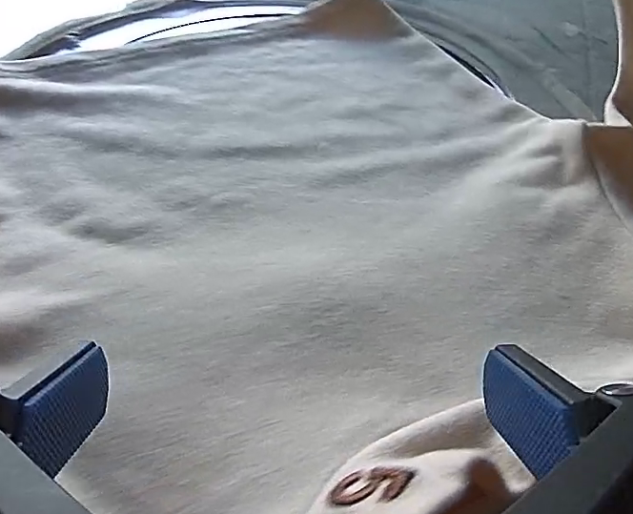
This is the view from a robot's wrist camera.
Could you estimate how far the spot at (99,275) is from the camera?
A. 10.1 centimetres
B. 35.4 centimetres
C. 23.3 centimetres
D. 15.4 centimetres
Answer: C. 23.3 centimetres
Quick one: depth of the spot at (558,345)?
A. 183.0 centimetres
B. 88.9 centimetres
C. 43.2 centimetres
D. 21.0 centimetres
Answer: D. 21.0 centimetres
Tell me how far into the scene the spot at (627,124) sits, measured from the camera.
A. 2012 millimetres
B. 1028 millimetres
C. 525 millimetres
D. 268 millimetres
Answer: D. 268 millimetres
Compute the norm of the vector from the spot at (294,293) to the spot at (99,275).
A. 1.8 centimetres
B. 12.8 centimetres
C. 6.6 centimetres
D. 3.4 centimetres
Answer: C. 6.6 centimetres
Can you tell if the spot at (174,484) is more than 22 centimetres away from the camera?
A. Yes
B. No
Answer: B. No
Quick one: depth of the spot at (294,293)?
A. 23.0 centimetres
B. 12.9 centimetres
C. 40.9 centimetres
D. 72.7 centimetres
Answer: A. 23.0 centimetres
